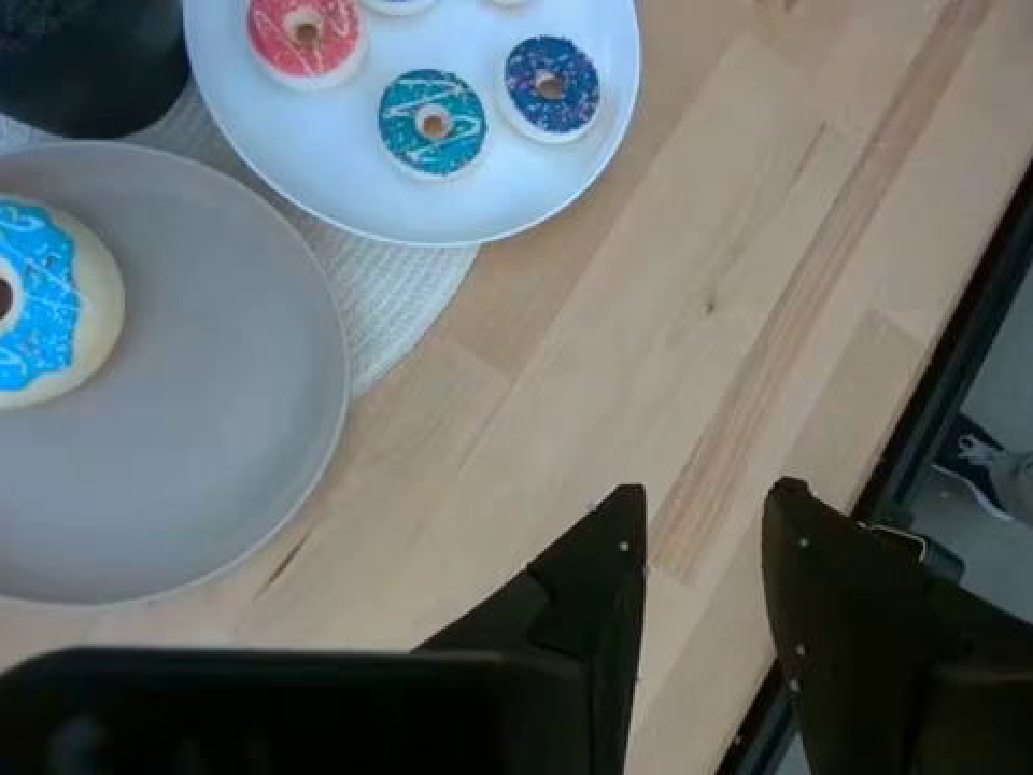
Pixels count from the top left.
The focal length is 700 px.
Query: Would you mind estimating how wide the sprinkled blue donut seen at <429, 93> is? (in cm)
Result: Approx. 4.6 cm.
